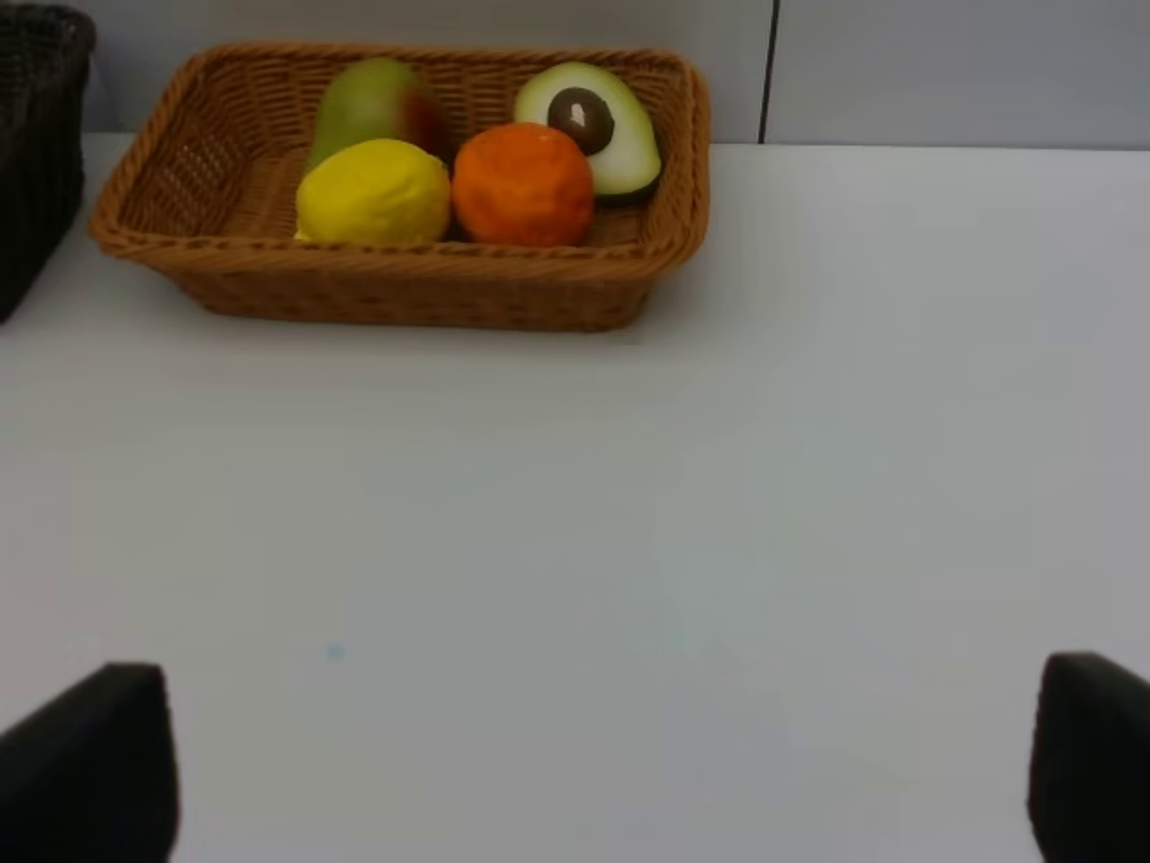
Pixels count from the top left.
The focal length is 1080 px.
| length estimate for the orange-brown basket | 0.30 meters |
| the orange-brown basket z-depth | 0.53 meters |
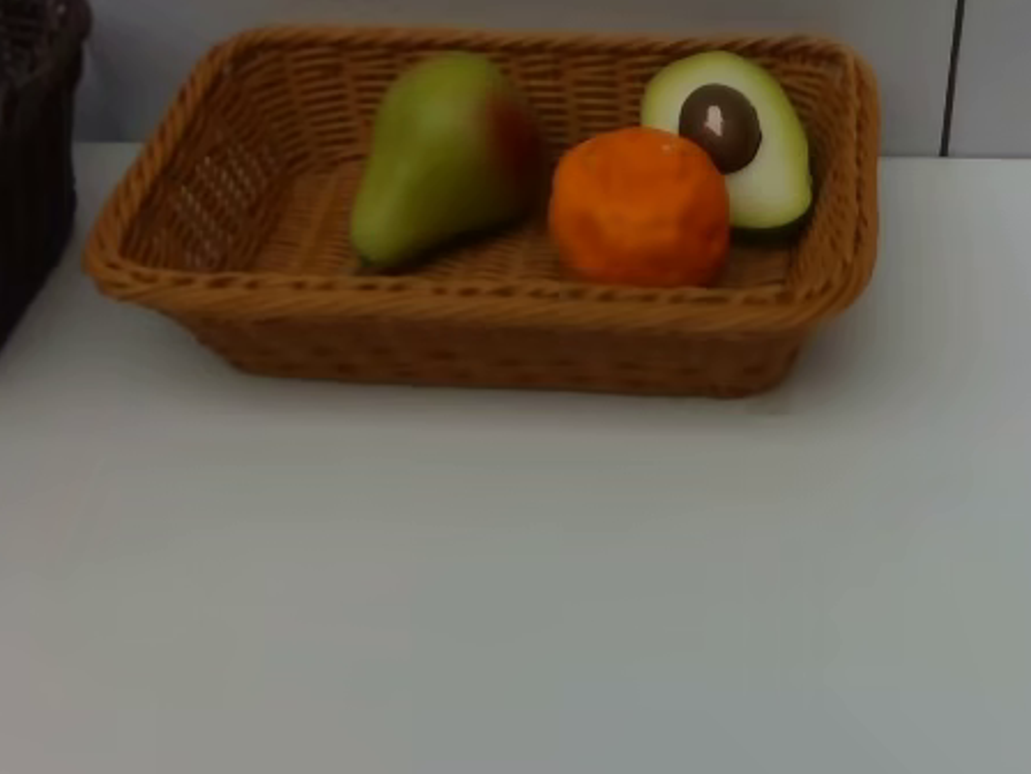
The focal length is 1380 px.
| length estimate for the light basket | 0.30 meters |
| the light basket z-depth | 0.53 meters |
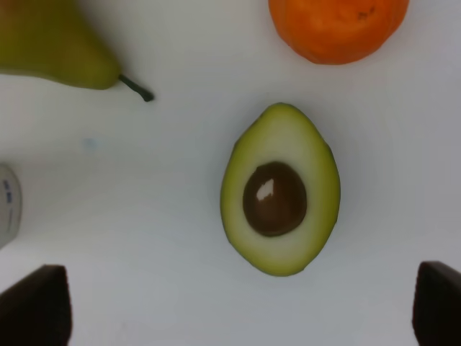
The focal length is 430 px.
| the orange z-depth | 0.22 meters |
